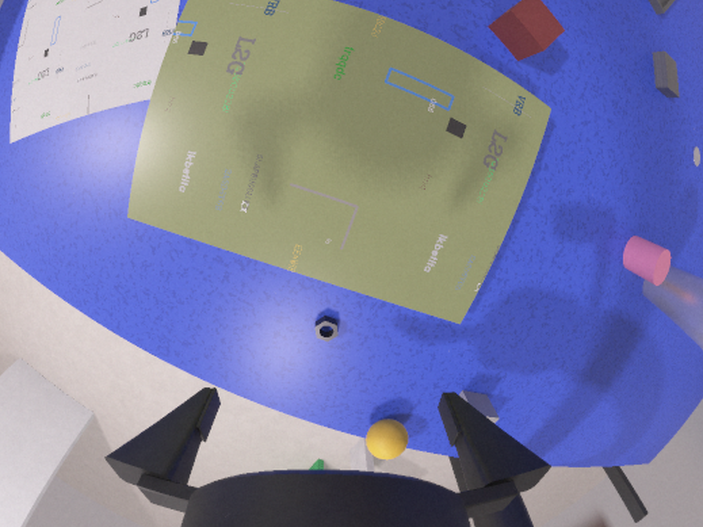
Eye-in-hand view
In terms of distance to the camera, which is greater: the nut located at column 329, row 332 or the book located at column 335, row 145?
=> nut
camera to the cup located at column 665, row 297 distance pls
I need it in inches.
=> 7.9
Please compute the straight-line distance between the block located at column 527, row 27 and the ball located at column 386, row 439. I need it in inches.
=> 12.9
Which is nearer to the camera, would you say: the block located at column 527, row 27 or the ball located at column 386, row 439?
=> block
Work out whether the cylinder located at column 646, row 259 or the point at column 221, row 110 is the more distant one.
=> cylinder located at column 646, row 259
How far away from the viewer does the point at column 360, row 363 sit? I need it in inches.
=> 9.3
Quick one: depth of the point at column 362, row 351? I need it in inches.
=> 9.2
